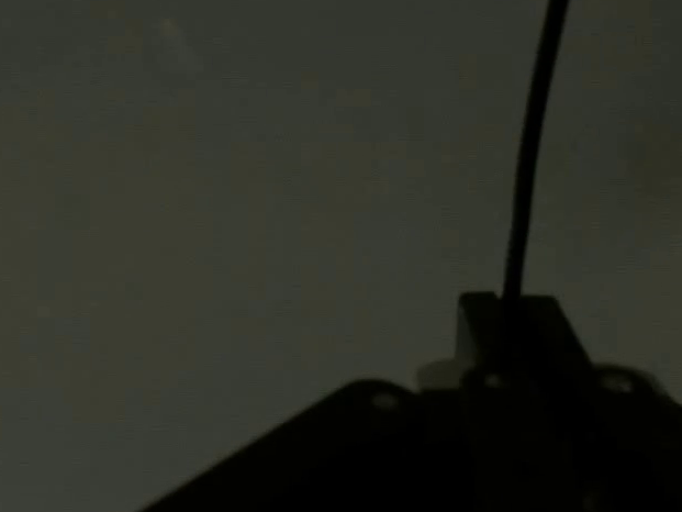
Relative to the camera, point (198, 407) sits at a depth of 209 millimetres.
Relative to the camera, point (440, 35) sits at a depth of 164 millimetres.
Relative to the camera, point (320, 230) sits at a depth of 185 millimetres.
Relative to the camera, point (69, 211) sits at a depth of 182 millimetres.
Relative to the camera, point (327, 122) sits at a depth of 173 millimetres.
